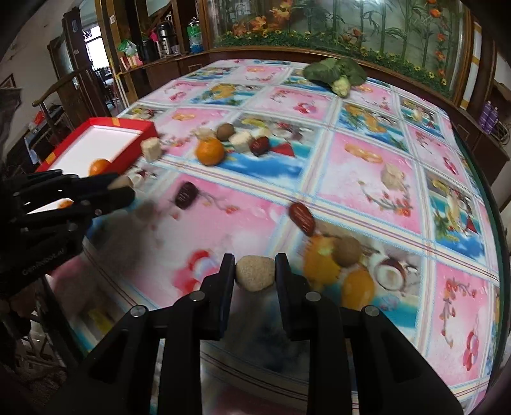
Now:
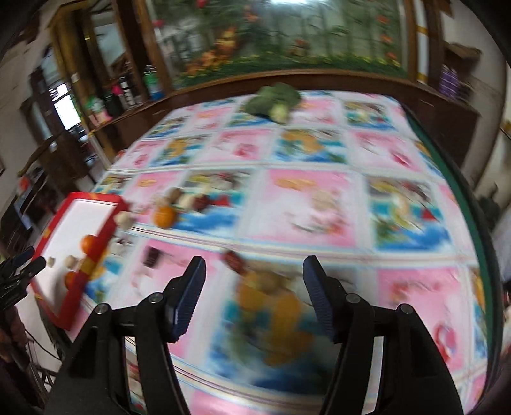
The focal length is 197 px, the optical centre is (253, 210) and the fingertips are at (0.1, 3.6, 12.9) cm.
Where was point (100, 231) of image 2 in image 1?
[117, 158]
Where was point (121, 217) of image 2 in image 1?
[150, 144]
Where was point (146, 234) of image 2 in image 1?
[180, 168]
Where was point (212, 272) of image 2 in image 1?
[271, 226]
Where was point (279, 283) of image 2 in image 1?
[356, 256]
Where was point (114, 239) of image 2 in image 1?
[134, 170]
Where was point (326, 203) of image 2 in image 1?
[394, 182]
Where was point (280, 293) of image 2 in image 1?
[354, 267]
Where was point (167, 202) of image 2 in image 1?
[214, 136]
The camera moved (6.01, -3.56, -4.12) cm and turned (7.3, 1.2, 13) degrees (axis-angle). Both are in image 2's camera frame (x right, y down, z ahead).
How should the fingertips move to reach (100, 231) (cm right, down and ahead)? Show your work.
In image 1: (117, 158)
Lens distortion: too large to triangulate
Estimated depth ≈ 24.3 cm
Right of the camera ≈ -24.4 cm
Down from the camera ≈ 3.4 cm
Offset = (right, down, depth) - fingertips = (-24.4, 3.4, 24.3) - (0.1, 3.6, 12.9) = (-24.5, -0.2, 11.4) cm
Is that point where the fingertips would close? no
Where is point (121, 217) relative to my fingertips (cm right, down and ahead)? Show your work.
In image 1: (150, 144)
Lens distortion: too large to triangulate
Estimated depth ≈ 25.8 cm
Right of the camera ≈ -20.6 cm
Down from the camera ≈ 1.1 cm
Offset = (right, down, depth) - fingertips = (-20.6, 1.1, 25.8) - (0.1, 3.6, 12.9) = (-20.7, -2.5, 12.9) cm
Is that point where the fingertips would close? no
